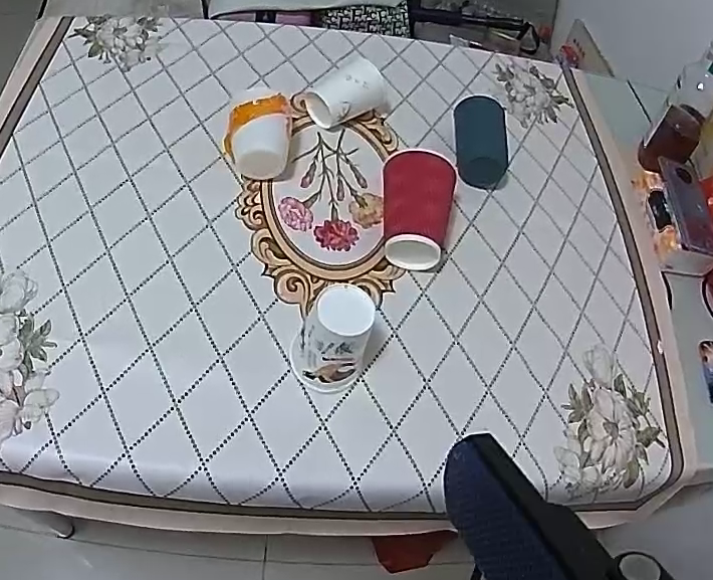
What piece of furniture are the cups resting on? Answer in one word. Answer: Table
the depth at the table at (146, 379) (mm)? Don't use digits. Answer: Five hundred forty-six millimetres.
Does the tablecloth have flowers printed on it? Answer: Yes, it does.
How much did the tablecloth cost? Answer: Can't tell from the photo.
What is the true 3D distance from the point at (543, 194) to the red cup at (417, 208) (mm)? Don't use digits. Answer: Two hundred forty-nine millimetres.
